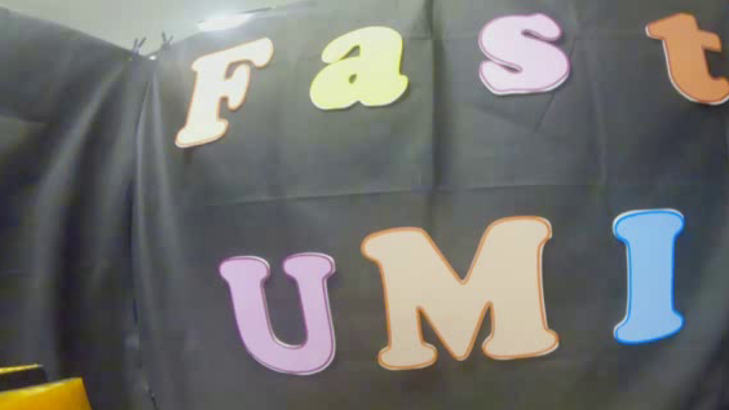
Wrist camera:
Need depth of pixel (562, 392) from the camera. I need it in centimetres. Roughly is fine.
70 centimetres.
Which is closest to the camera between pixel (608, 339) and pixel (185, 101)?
Pixel (608, 339).
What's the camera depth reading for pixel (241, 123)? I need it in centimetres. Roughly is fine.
103 centimetres.
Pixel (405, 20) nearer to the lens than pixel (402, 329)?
No.
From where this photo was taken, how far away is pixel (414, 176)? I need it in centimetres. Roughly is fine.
85 centimetres.
